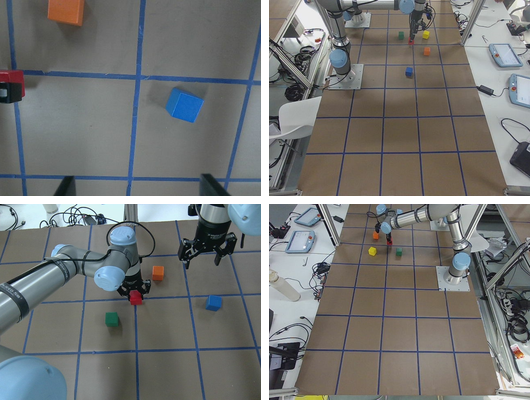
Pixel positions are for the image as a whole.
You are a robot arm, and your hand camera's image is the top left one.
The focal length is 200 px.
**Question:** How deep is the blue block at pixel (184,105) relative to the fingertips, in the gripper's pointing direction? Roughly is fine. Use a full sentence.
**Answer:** Moving straight along its axis, the tool tip reaches the level of the blue block at pixel (184,105) after 9 inches.

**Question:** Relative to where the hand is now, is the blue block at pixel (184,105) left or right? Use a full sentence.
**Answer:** To grasp the blue block at pixel (184,105), the jaws have to slide right.

